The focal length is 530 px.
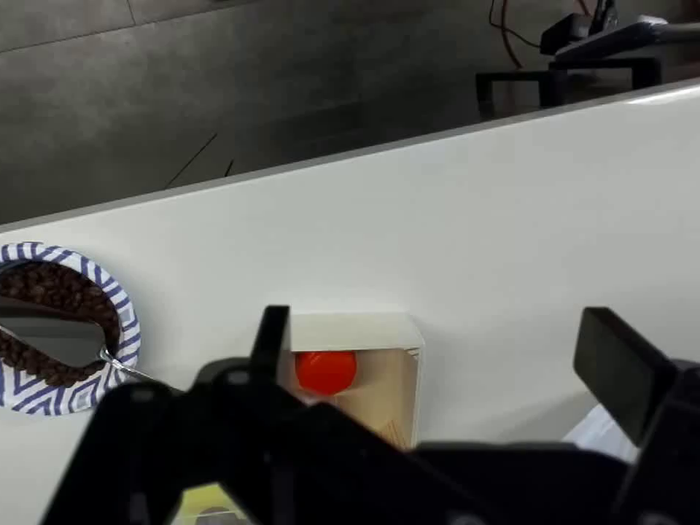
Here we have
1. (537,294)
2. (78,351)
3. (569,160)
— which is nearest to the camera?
(78,351)

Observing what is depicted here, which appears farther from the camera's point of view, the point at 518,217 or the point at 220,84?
the point at 220,84

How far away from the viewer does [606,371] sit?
0.145m

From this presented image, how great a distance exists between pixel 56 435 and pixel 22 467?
51 millimetres

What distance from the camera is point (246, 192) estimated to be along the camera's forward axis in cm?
43.8

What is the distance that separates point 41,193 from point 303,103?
640 millimetres

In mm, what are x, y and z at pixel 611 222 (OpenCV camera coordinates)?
(235, -36, 491)

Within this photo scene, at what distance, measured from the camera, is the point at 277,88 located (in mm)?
1207

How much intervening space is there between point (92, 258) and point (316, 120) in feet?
2.874

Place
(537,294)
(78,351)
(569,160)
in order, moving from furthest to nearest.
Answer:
(537,294), (569,160), (78,351)

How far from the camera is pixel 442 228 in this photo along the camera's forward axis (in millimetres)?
472

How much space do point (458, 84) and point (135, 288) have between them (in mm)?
1019

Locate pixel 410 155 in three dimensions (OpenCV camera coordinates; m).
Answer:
(0.049, -0.088, 0.444)

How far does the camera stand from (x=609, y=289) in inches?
20.31

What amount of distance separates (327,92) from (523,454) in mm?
1210

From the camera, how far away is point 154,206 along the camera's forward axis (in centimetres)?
43.3

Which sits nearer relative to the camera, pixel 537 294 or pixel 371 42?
pixel 537 294

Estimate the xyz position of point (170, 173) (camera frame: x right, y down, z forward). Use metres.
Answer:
(-0.418, -0.207, 1.235)

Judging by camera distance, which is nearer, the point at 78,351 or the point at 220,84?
the point at 78,351

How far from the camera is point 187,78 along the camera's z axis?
1.173m

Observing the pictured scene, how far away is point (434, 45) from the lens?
1227 mm

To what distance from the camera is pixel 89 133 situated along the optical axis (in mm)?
1181

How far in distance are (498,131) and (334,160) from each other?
5.42 inches
